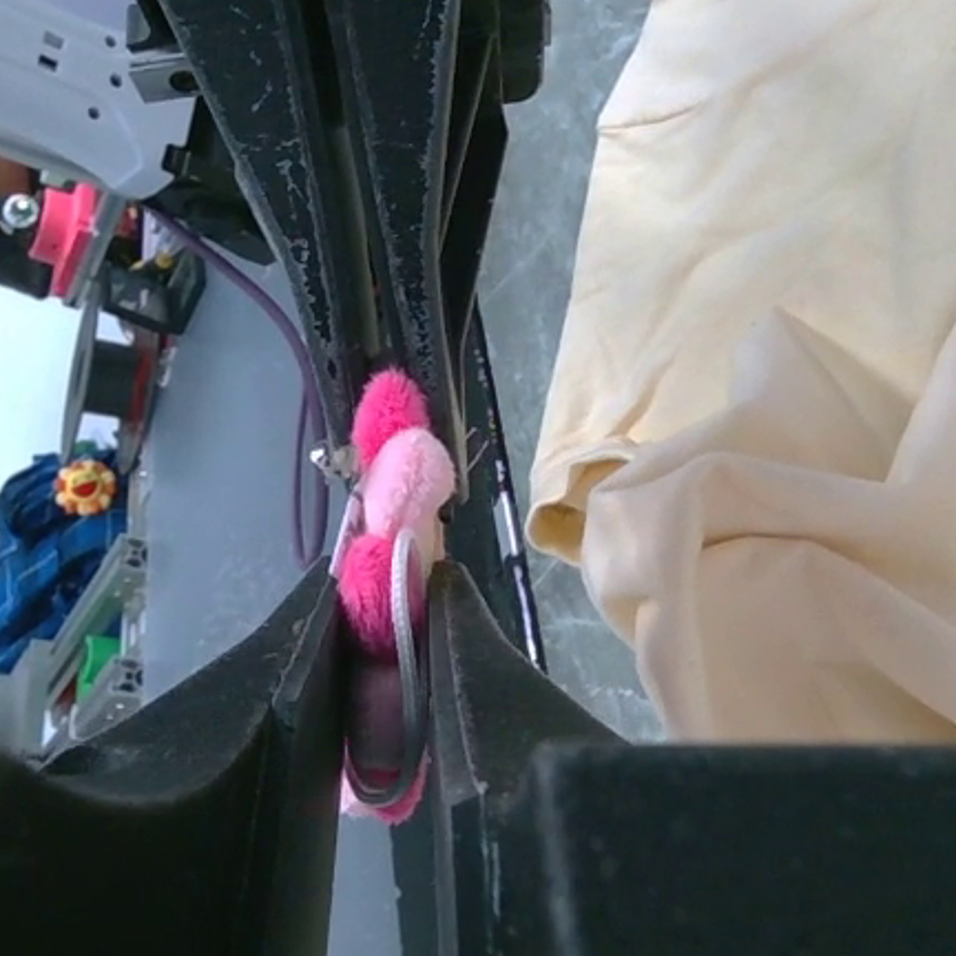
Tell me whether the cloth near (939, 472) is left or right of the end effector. Right
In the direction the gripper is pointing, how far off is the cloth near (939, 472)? ~2.1 inches
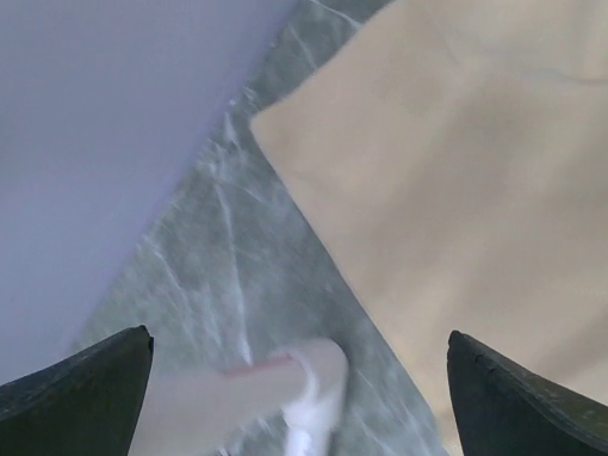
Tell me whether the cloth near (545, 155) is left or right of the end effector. Right
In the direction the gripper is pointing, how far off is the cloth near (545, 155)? ~4.8 inches
